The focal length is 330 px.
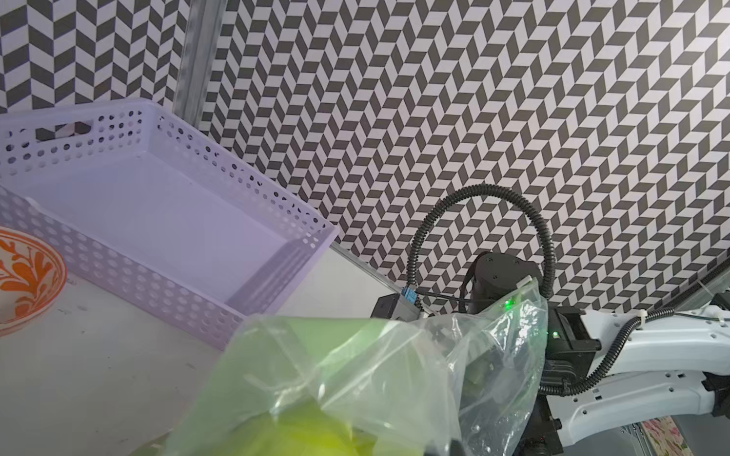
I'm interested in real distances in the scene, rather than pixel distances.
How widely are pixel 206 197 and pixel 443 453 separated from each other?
0.590m

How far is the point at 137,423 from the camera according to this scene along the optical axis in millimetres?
347

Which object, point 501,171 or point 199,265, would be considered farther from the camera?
point 501,171

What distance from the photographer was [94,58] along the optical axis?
20.76 inches

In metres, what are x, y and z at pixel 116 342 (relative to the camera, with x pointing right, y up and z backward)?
(-0.255, -0.115, -0.389)

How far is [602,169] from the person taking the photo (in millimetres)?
516

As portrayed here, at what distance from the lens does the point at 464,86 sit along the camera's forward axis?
54.4cm

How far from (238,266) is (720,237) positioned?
2.694 ft

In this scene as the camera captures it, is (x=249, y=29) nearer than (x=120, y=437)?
No

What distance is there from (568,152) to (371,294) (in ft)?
1.400

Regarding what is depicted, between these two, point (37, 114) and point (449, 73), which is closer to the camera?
point (37, 114)

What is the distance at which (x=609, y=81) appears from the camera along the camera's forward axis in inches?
18.62

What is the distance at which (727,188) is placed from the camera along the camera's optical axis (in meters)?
0.459

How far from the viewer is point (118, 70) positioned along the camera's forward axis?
563 mm

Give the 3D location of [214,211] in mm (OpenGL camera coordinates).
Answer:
(-232, 20, -582)

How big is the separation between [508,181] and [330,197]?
0.351 meters

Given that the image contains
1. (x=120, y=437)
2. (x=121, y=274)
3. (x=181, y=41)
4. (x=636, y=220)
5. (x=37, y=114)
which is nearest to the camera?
(x=120, y=437)

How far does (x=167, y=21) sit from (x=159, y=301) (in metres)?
0.411

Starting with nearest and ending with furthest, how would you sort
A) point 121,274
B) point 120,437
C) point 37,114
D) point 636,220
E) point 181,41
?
point 120,437
point 121,274
point 37,114
point 636,220
point 181,41

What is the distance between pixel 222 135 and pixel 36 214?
37.2cm

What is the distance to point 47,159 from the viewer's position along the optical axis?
0.479m

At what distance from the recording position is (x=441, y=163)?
23.66 inches

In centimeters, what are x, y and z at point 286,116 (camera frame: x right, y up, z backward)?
(-13.5, 18.8, -66.0)
